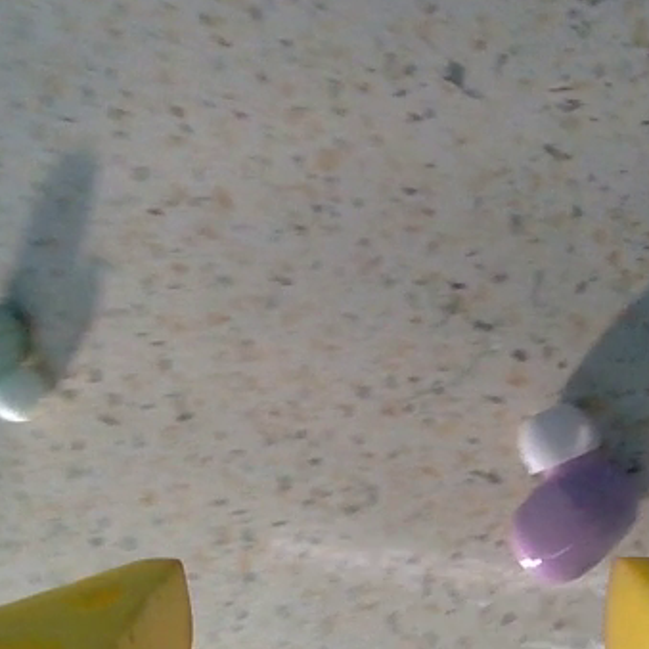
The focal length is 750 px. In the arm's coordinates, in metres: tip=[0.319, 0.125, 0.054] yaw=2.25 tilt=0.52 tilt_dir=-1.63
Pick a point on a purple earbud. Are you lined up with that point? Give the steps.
Purple earbud: pixel (575, 514)
Spot straight below the gripper: (489, 490)
Error right in the picture ≈ 0.017 m
Error up in the picture ≈ 0.003 m
Picture right, in the arm's axes = (cos(yaw), sin(yaw)) = (cos(2.25), sin(2.25)) = (-0.628, 0.778)
Picture up, in the arm's axes = (-sin(yaw), cos(yaw)) = (-0.778, -0.628)
Move = error right × picture right + error up × picture up = 0.017 × (-0.628, 0.778) + 0.003 × (-0.778, -0.628) = (-0.013, 0.011) m
New position = tip + move = (0.319, 0.125) + (-0.013, 0.011) = (0.306, 0.136) m
Length of the move = √((-0.013)² + 0.011²) = 0.017 m
Lined up (within 0.02 m)? 0.017 < 0.02, so yes
